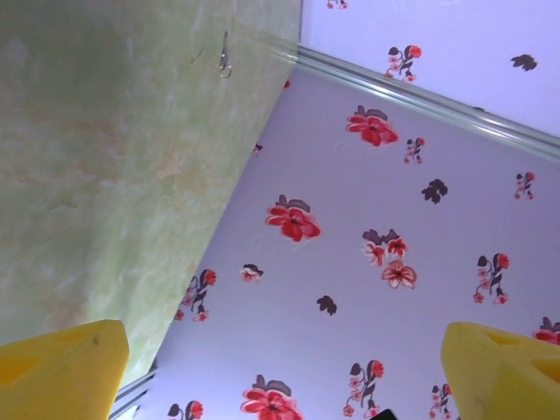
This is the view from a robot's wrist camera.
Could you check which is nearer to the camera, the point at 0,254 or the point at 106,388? The point at 106,388.
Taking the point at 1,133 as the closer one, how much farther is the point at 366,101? About 60.3 centimetres.
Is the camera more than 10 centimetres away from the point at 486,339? Nope.
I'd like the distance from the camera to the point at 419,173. About 74.6 centimetres.
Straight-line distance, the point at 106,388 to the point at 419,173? About 75.6 centimetres.
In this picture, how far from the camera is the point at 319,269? About 70.2 centimetres.
